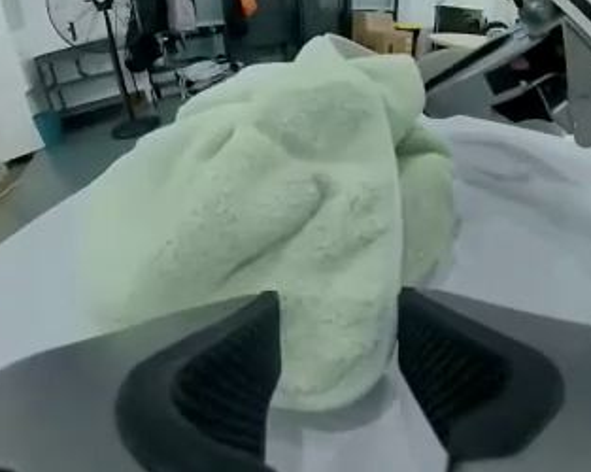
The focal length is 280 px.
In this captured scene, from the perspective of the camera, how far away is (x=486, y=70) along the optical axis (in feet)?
0.499

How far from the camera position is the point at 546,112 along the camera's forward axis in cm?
15.8

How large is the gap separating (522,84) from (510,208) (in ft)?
0.311

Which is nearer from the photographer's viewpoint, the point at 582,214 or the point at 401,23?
the point at 582,214

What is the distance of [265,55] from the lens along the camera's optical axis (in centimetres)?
294.6

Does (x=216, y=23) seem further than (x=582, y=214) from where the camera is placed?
Yes

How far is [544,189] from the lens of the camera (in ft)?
0.612

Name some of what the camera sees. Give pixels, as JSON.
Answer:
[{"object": "towel", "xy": [293, 204]}]

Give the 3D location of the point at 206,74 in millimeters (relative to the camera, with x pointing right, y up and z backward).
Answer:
(-958, 1593, -2554)

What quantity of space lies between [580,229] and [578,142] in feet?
0.220

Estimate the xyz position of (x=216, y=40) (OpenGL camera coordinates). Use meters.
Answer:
(-0.946, 2.082, -2.611)

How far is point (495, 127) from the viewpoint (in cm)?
26.0

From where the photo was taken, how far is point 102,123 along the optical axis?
222.2 cm

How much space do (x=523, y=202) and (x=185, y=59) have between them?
10.983 feet

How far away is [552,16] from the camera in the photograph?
0.106 m

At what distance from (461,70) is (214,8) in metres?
3.250

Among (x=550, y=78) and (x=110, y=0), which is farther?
(x=110, y=0)

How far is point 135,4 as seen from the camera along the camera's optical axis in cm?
181.9
